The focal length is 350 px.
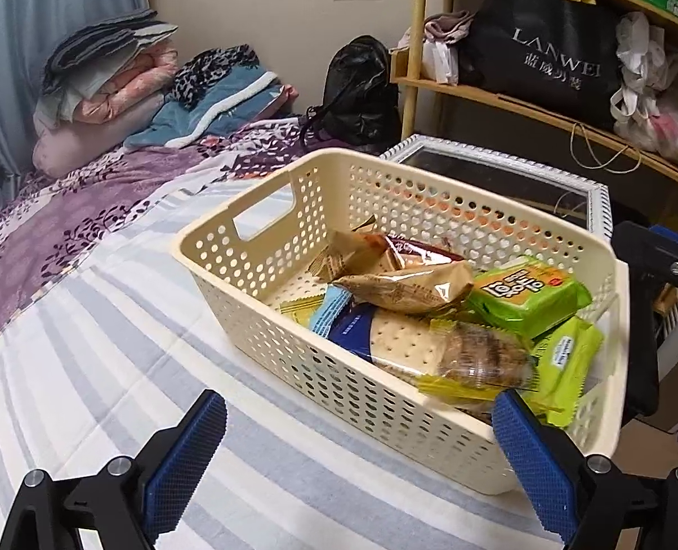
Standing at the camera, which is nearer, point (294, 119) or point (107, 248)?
point (107, 248)

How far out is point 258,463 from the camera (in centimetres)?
20.5

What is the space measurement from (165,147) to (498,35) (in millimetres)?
993

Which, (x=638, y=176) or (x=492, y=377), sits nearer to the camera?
(x=492, y=377)

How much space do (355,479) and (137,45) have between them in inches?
55.48

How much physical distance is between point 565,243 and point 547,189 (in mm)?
360

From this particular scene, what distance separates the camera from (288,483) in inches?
7.63

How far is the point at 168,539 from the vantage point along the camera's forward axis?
0.521ft

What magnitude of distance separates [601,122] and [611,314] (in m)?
0.587

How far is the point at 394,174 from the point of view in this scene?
298mm

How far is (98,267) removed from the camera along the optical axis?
0.433 metres

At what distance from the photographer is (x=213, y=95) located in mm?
1043

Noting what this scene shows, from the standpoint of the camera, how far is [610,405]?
115 mm

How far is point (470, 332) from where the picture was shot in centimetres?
14.7

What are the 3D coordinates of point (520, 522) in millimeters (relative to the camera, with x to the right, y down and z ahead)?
(115, 157, 157)

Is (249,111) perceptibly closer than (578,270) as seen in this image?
No

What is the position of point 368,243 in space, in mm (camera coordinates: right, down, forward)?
(16, -17, 187)

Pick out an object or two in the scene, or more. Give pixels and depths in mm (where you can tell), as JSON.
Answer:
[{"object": "cream perforated basket", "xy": [269, 222]}, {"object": "cracker pack", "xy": [400, 343], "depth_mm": 178}]
